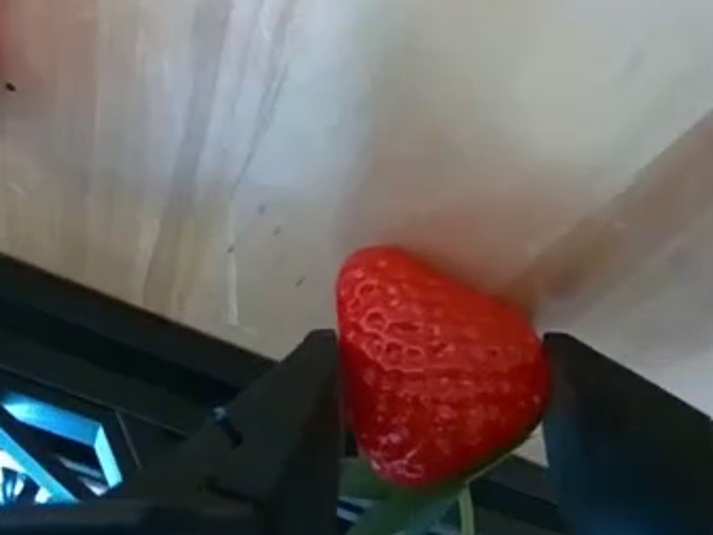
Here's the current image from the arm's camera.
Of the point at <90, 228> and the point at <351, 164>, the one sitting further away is the point at <90, 228>.
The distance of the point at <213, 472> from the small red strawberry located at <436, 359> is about 4.0 cm.
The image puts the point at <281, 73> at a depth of 8.6 cm.
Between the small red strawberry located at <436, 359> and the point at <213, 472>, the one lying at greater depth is the small red strawberry located at <436, 359>.
